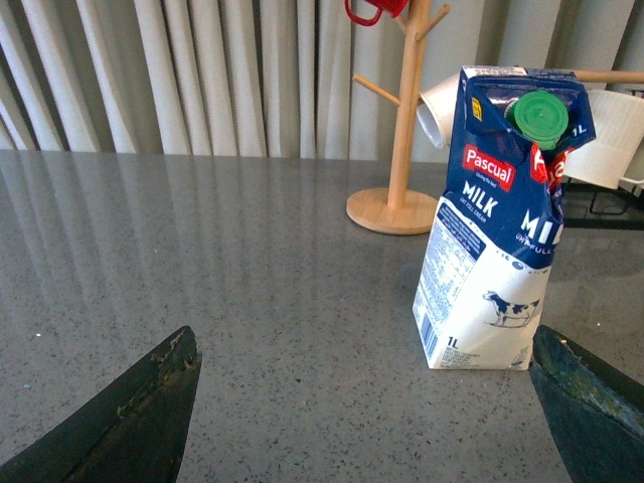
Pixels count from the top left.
I'd like the distance from the camera to the point at [75, 16].
(a) 15.1 inches
(b) 41.1 inches
(c) 24.9 inches
(d) 9.2 inches
(c)

How far is the point at [265, 467] from where the picture was taken?
(a) 8.9 inches
(b) 17.1 inches
(a)

Can you tell if the point at [290, 78] is closer to the camera than the point at [212, 322]?
(a) Yes
(b) No
(b)

Compute the depth of the point at [480, 44] in camera coordinates.
(a) 39.6 inches
(b) 25.2 inches
(b)

